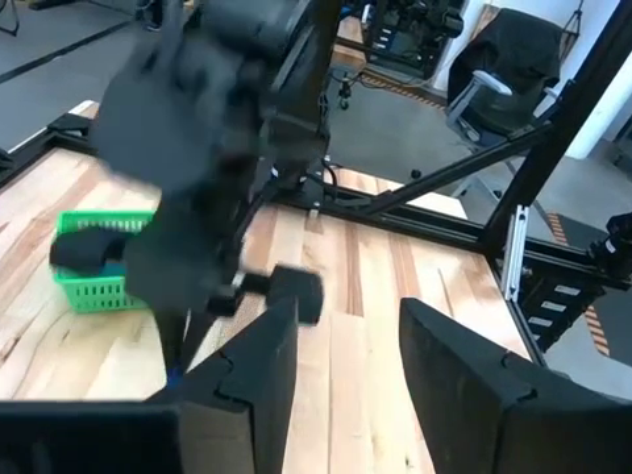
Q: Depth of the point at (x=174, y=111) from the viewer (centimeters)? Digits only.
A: 20.1
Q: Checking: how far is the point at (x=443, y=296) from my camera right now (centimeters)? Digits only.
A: 61.4
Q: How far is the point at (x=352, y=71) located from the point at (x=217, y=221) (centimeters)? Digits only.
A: 171.8
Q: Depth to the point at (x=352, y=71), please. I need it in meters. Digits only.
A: 1.806
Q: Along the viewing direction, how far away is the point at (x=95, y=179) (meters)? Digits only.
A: 0.614
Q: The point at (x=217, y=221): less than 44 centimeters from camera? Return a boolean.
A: True
